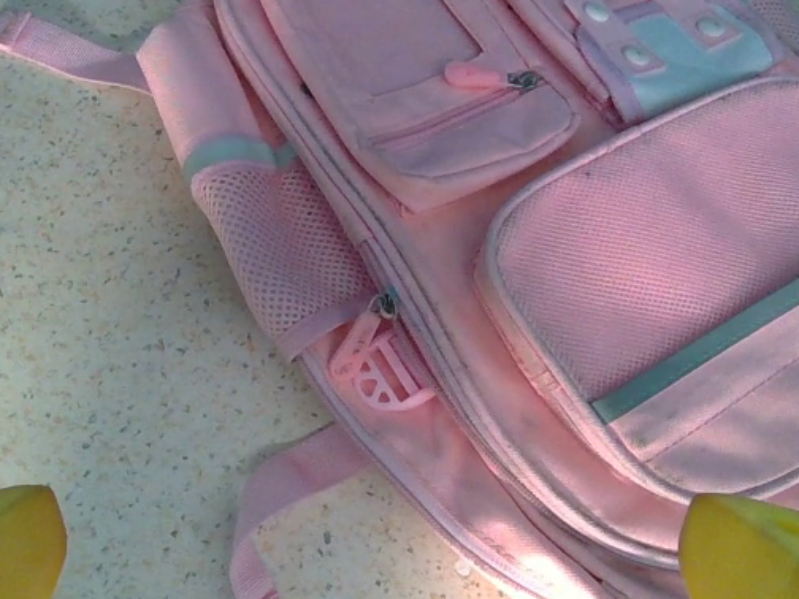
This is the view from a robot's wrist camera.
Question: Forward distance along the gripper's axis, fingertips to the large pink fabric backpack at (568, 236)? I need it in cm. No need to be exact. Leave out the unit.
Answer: 17

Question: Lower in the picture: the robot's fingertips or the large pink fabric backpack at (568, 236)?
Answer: The robot's fingertips.

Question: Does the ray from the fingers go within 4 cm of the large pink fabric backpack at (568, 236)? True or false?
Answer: False.

